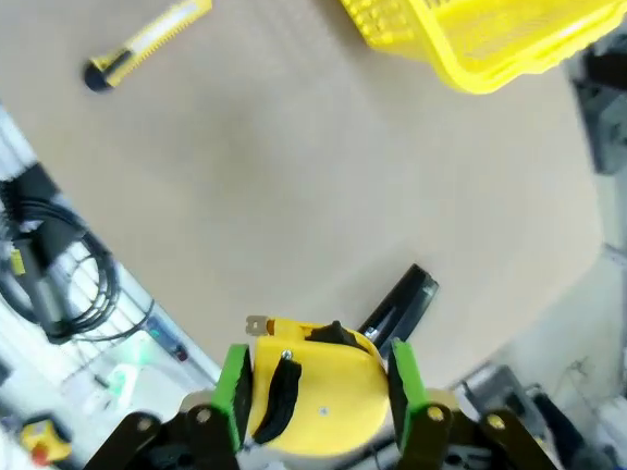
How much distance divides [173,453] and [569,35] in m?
0.33

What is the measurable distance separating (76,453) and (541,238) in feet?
3.09

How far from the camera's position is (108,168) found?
0.36 m

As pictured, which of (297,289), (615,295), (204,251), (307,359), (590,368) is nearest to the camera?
(307,359)

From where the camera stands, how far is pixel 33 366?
558 millimetres

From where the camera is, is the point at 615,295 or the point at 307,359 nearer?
the point at 307,359

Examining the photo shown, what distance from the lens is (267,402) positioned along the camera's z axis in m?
0.13

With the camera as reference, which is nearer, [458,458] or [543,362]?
[458,458]

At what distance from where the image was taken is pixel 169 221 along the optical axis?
39.5 cm

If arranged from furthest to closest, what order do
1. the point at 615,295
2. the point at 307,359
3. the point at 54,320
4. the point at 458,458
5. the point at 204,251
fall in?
the point at 615,295
the point at 54,320
the point at 204,251
the point at 307,359
the point at 458,458

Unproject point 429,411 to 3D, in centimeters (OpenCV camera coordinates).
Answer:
(3.1, 4.8, 9.7)

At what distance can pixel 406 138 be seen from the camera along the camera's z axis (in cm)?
41.8

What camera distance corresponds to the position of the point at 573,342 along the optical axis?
2087mm

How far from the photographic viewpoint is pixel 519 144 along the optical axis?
0.45m

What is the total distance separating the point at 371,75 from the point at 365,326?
29.9cm

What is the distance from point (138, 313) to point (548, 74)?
68.6cm

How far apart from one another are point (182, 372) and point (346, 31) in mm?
561

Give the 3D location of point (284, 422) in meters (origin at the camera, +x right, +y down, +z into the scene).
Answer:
(-0.010, 0.065, 0.126)

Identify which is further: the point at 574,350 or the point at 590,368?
the point at 590,368

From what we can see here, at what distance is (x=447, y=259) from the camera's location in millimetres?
486

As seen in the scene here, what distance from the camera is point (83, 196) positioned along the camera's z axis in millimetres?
363

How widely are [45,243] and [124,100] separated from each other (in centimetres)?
29.0

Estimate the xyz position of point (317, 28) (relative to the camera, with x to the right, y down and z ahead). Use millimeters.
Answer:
(4, -205, 358)
